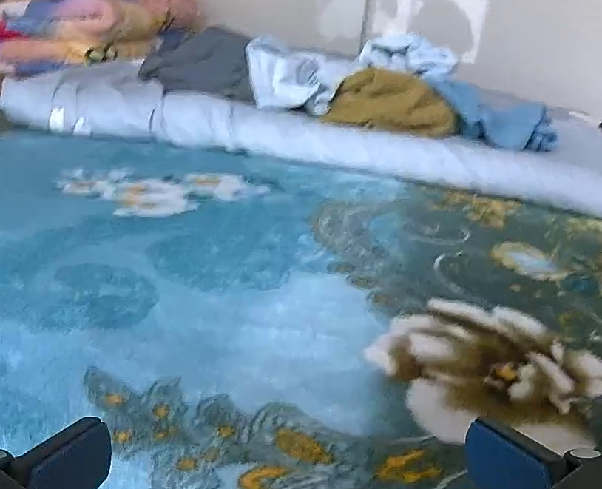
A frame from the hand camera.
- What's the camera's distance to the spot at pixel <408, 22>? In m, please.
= 1.79
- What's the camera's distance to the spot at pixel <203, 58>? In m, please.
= 0.74
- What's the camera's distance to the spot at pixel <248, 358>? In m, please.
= 0.29
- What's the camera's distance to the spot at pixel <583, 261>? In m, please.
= 0.48
